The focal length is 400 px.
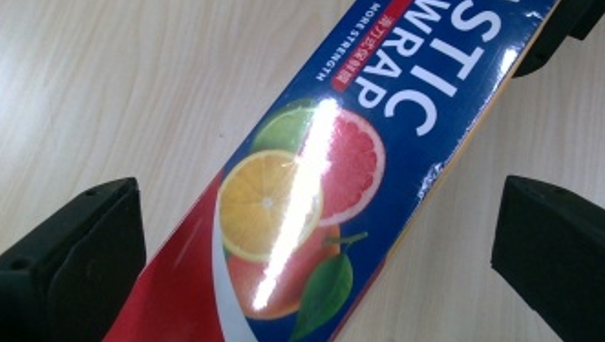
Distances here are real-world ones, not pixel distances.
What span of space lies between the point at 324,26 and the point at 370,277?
0.736ft

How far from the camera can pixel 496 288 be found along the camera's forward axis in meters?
0.227

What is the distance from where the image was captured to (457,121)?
0.112m

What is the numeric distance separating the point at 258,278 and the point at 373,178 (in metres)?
0.041

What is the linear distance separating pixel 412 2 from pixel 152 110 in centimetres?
20.1

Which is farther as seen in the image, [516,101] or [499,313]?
[516,101]

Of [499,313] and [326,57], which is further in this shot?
[499,313]

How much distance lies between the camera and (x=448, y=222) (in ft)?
0.785

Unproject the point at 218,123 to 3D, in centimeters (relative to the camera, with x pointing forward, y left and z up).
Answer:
(26.5, 5.7, 3.2)

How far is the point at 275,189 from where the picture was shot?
0.111 meters

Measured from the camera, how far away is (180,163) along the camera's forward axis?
257mm

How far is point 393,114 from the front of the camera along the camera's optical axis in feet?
0.374

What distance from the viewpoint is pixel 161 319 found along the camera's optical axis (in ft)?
0.346

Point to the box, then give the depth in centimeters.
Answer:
(304, 205), 10.9 centimeters

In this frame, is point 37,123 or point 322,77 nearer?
point 322,77

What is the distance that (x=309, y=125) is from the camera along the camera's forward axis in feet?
0.378

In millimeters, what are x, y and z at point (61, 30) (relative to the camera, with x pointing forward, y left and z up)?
(292, 186, 108)

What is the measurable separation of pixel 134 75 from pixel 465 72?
23.7 centimetres
